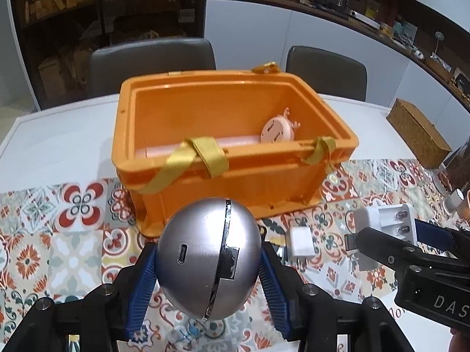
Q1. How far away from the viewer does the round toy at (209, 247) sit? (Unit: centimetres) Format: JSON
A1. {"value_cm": 9.7}

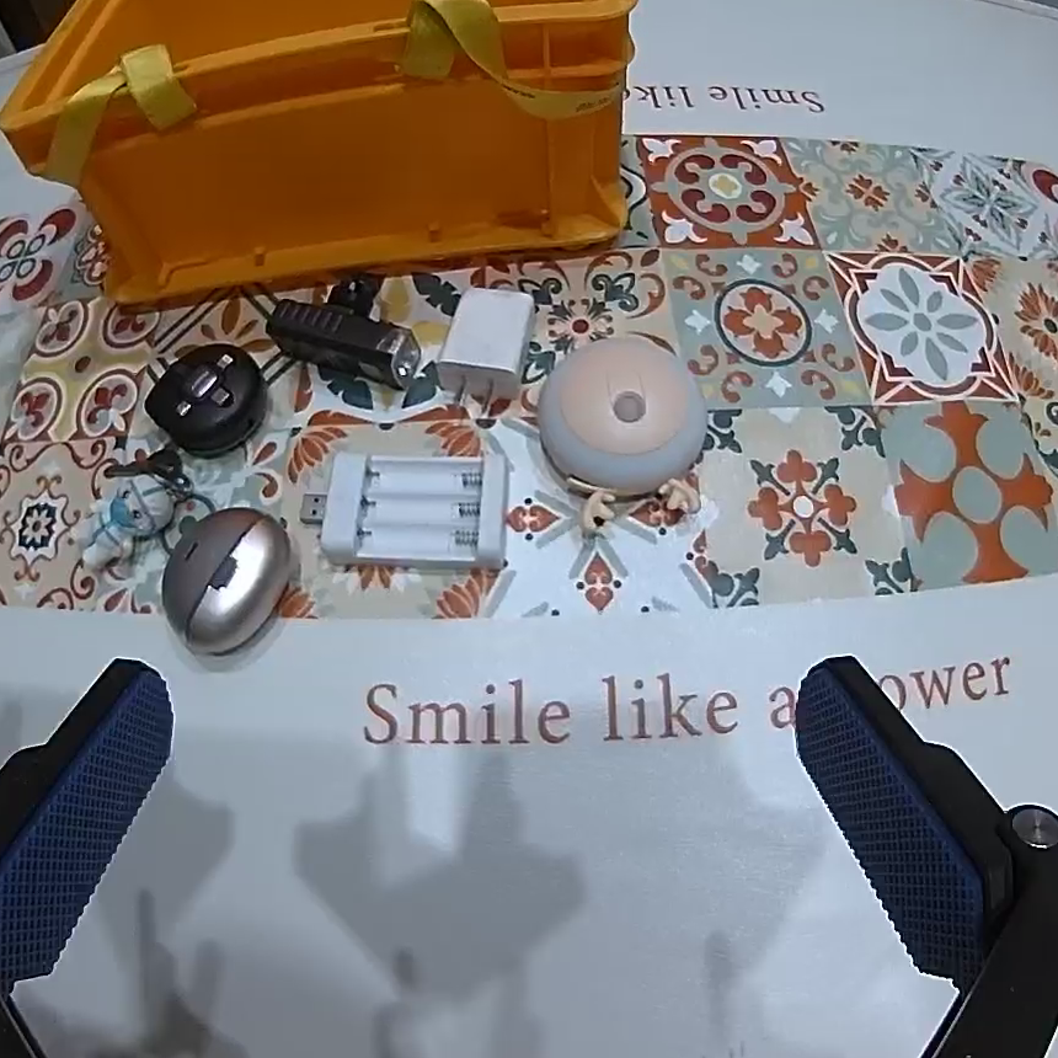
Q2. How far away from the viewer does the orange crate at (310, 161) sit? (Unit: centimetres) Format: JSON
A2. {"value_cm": 33.1}

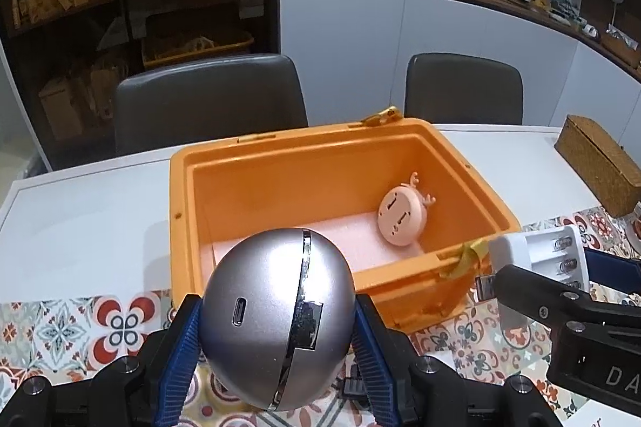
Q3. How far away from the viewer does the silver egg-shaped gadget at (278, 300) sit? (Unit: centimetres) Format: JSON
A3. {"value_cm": 9.3}

